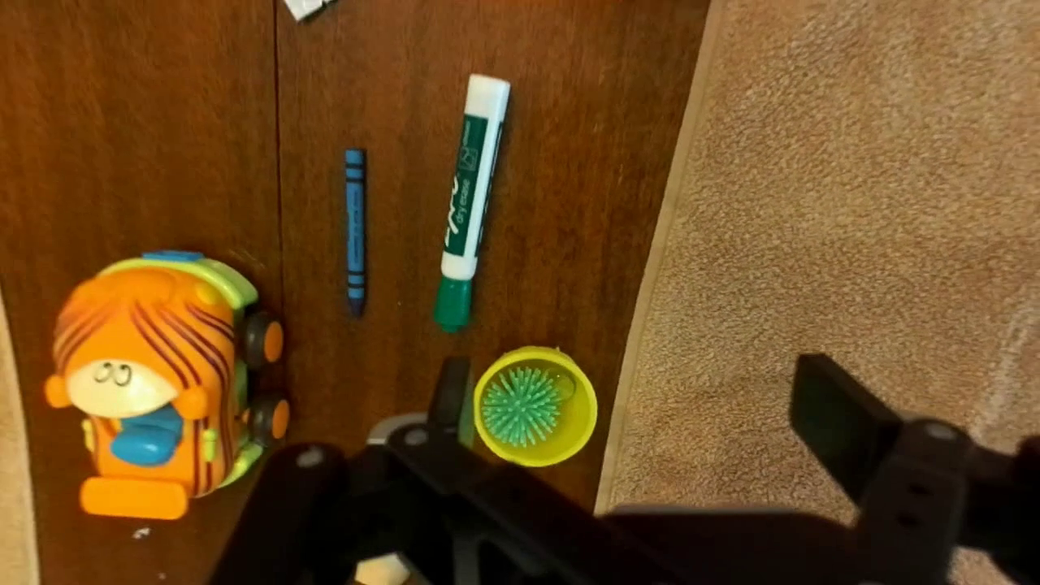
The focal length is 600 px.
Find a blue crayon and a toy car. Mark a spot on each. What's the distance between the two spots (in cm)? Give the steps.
Blue crayon: at (355, 155), depth: about 28.3 cm
Toy car: at (164, 335), depth: about 26.2 cm
Offset in the image plane: about 11.5 cm
Depth offset = 28.3 - 26.2 = 2.1 cm
Total distance = sqrt(offset in the image plane^2 + depth offset^2) = sqrt(11.5^2 + 2.1^2) = 11.7 cm
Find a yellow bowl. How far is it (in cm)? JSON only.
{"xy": [572, 433], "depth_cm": 30.7}
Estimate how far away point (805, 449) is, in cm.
31.8
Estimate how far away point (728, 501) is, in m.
0.331
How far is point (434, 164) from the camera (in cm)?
29.0
